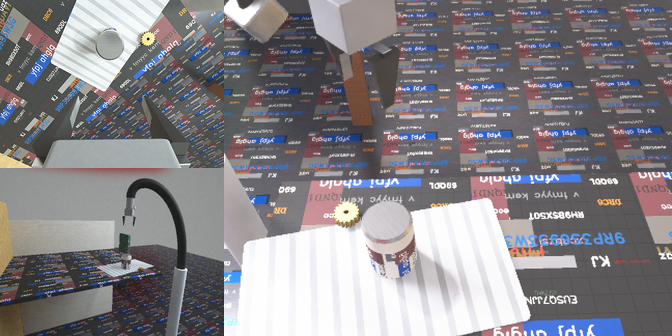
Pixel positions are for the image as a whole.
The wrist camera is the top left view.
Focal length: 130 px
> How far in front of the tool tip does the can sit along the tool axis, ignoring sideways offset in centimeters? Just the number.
22.3
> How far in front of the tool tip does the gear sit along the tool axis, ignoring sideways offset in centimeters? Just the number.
31.2
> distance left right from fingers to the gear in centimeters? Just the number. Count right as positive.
12.4
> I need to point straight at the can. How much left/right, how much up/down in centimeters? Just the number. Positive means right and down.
-0.1, -1.1
